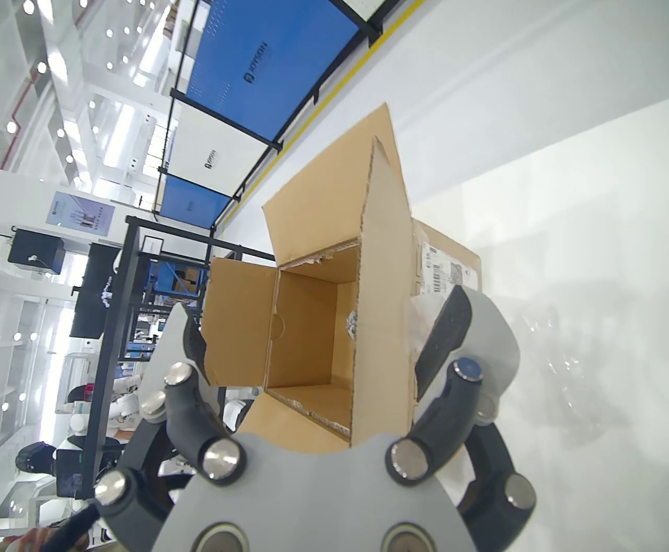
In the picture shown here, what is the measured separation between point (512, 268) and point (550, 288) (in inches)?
1.88

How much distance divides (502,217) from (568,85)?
99.6cm

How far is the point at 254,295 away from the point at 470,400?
0.43m

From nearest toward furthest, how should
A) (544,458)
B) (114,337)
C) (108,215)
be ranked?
(544,458), (114,337), (108,215)

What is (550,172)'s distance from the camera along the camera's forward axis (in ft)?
0.99

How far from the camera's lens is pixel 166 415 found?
2.90 inches

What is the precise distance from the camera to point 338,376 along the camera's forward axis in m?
0.51

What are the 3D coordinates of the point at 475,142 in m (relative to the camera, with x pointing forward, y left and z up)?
(1.079, -0.657, 0.575)

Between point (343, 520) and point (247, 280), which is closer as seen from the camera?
point (343, 520)

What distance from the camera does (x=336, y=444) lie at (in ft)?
0.93

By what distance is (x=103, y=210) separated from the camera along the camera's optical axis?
2950 millimetres

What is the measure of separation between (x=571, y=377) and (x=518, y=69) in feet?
4.37

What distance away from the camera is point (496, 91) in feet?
3.41

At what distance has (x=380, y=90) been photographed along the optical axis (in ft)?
5.59

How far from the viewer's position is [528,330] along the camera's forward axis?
0.29 meters

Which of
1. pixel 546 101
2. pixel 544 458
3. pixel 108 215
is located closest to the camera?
pixel 544 458

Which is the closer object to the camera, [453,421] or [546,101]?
[453,421]

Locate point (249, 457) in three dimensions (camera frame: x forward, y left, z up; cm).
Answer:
(5.5, 1.8, -4.1)

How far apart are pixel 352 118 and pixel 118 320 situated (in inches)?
75.35

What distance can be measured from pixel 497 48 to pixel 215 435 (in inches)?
66.62

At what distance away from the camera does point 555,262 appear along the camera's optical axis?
28.3 cm

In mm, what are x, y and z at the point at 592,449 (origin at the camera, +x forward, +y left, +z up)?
(224, -266, -177)

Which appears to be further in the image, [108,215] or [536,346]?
[108,215]
